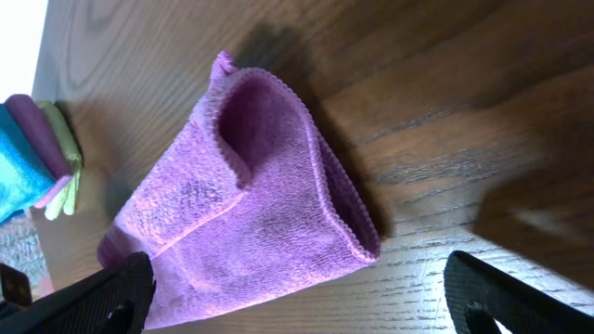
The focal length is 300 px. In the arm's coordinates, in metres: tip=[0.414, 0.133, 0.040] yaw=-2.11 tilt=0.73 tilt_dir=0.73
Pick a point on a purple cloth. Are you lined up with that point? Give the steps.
Purple cloth: at (244, 216)
Going straight down, the gripper lands at: (364, 228)
Error right in the image ≈ -0.071 m
Error up in the image ≈ -0.012 m, ignoring height (the point only appears above the landing spot because of the viewpoint)
Image right, in the arm's axes = (cos(yaw), sin(yaw)) = (cos(-2.11), sin(-2.11)) = (-0.513, -0.858)
Image up, in the arm's axes = (-sin(yaw), cos(yaw)) = (0.858, -0.513)
Move = error right × image right + error up × image up = -0.071 × (-0.513, -0.858) + (-0.012) × (0.858, -0.513) = (0.026, 0.067) m
Goal = tip + move = (0.414, 0.133) + (0.026, 0.067) = (0.440, 0.200) m
Distance to move = √(0.026² + 0.067²) = 0.072 m
Lined up (within 0.02 m)? 0.072 ≥ 0.02, so no
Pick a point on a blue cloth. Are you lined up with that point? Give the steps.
Blue cloth: at (28, 181)
Going straight down, the gripper lands at: (364, 228)
Error right in the image ≈ -0.407 m
Error up in the image ≈ -0.045 m, ignoring height (the point only appears above the landing spot because of the viewpoint)
Image right, in the arm's axes = (cos(yaw), sin(yaw)) = (cos(-2.11), sin(-2.11)) = (-0.513, -0.858)
Image up, in the arm's axes = (-sin(yaw), cos(yaw)) = (0.858, -0.513)
Move = error right × image right + error up × image up = -0.407 × (-0.513, -0.858) + (-0.045) × (0.858, -0.513) = (0.170, 0.372) m
Goal = tip + move = (0.414, 0.133) + (0.170, 0.372) = (0.584, 0.505) m
Distance to move = √(0.170² + 0.372²) = 0.409 m
Lined up (within 0.02 m)? 0.409 ≥ 0.02, so no
